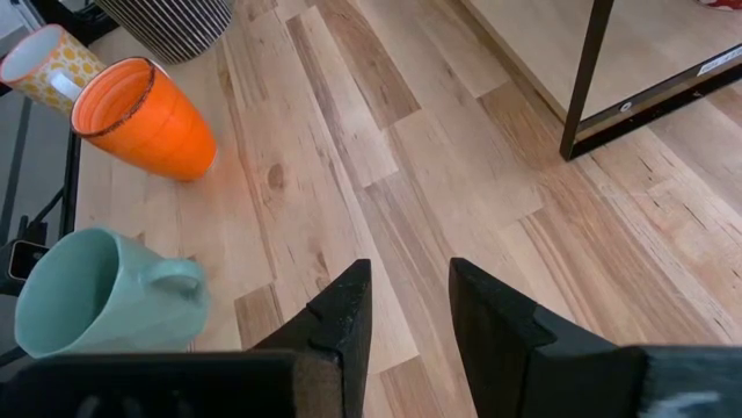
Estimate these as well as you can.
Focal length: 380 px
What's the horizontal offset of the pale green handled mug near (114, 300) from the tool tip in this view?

Around 0.177 m left.

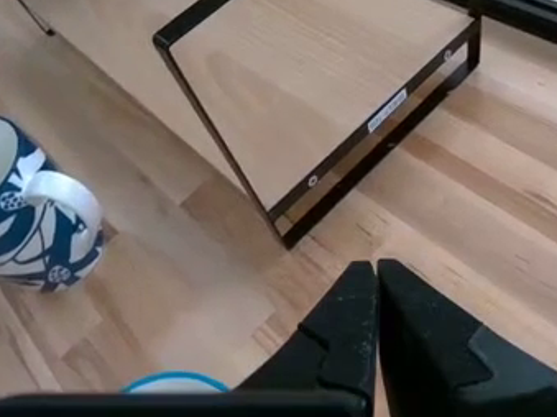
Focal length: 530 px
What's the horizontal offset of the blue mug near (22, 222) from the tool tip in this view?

Around 0.187 m left.

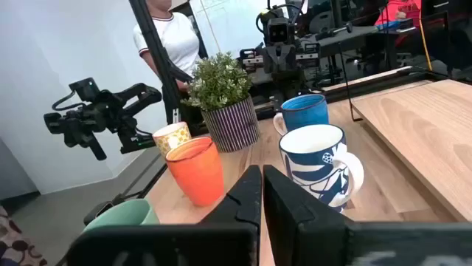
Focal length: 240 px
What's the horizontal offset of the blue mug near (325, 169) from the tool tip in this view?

Around 0.089 m right.

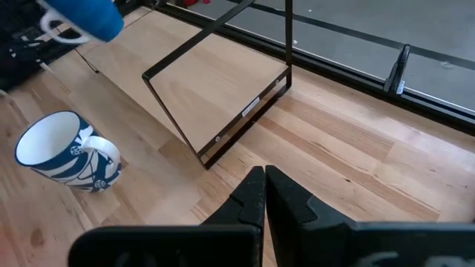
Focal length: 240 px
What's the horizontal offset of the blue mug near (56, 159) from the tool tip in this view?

Around 0.226 m left.

